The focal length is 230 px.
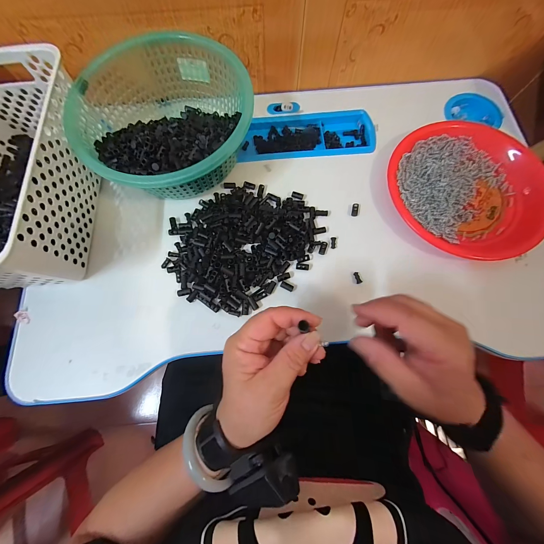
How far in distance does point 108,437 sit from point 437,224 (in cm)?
162.1

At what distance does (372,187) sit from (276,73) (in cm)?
25.8

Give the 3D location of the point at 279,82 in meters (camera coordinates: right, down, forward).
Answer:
(0.013, -0.337, 0.414)

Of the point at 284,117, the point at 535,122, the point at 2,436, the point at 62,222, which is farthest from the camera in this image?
the point at 2,436

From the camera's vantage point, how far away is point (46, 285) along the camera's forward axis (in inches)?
12.65

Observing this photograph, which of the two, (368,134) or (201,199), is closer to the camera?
(201,199)

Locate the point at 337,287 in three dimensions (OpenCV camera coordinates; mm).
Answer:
(89, 21, 319)

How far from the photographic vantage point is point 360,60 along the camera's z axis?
15.40 inches

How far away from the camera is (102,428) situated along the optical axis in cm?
115.4

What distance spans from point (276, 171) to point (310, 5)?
22.1 centimetres

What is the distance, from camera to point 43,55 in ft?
1.02

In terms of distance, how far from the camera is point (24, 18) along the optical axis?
31.5cm

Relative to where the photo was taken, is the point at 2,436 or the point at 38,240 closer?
the point at 38,240

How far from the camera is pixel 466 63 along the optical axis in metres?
0.41

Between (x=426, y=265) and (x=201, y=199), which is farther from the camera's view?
(x=201, y=199)

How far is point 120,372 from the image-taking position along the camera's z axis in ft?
0.98

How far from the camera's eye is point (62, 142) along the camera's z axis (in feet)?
0.97

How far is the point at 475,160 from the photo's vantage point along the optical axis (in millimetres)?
374

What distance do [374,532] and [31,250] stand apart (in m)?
0.42

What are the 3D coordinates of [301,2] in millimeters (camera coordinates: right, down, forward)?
(41, -371, 321)

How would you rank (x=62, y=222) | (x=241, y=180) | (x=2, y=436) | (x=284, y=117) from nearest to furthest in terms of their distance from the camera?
1. (x=62, y=222)
2. (x=241, y=180)
3. (x=284, y=117)
4. (x=2, y=436)

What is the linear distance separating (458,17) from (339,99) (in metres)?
0.19

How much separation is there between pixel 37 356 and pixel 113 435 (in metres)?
1.24
